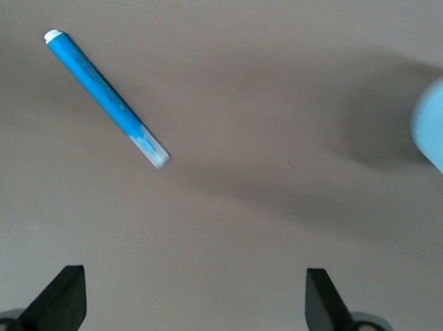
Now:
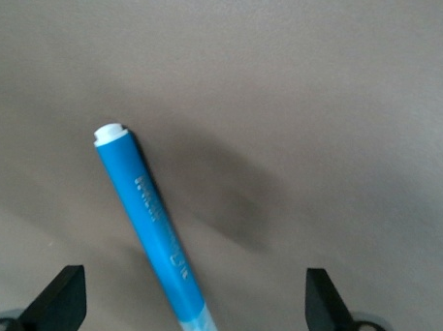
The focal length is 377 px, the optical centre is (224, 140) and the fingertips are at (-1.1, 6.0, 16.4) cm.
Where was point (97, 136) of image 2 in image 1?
[46, 38]
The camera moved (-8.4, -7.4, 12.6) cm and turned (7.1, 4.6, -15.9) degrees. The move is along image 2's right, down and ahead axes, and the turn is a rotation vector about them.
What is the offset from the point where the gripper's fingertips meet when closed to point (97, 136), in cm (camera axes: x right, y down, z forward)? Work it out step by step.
Match in image 1: (46, 38)
Lens distortion: small
Without the rotation = (46, 38) rotated by (-7.1, -4.6, 15.9) degrees = (44, 35)
Parallax in y = 35 - 136 = -101 px
Pixels from centre = 35 - 140 = -105 px
Depth = (focal length × move down - pixels from centre × move ahead) / parallax = (377 × (-7.4) - (-105) × 12.6) / (-101) = (-2789.8 - (-1323)) / (-101) = -1466.8 / (-101) = 14.5 cm
Right of the camera = (x - centre x) × depth / focal length = (97 - 224) × 14.5 / 377 = -4.9 cm
Down from the camera = (y - centre y) × depth / focal length = (136 - 140) × 14.5 / 377 = -0.2 cm
From the fingertips = (right, down, depth) - fingertips = (-4.9, -0.2, 14.5) - (-1.1, 6.0, 16.4) = (-3.8, -6.2, -1.9) cm
Between the fingers? no
